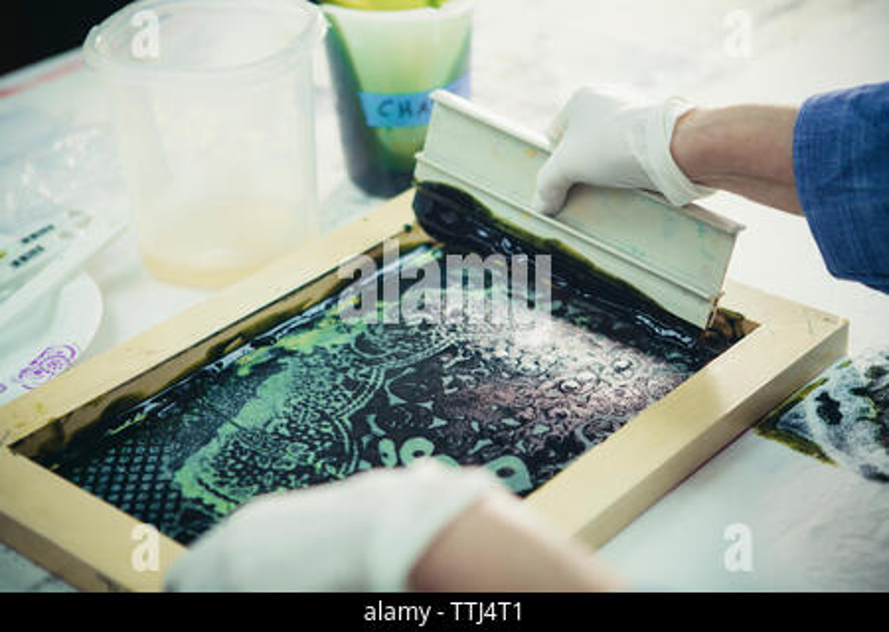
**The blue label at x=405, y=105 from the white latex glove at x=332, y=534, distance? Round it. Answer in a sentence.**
The estimated distance from the white latex glove at x=332, y=534 to the blue label at x=405, y=105 is 0.48 m.

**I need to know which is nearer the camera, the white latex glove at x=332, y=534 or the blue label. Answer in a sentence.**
From the camera's viewpoint, the closer of the white latex glove at x=332, y=534 and the blue label is the white latex glove.

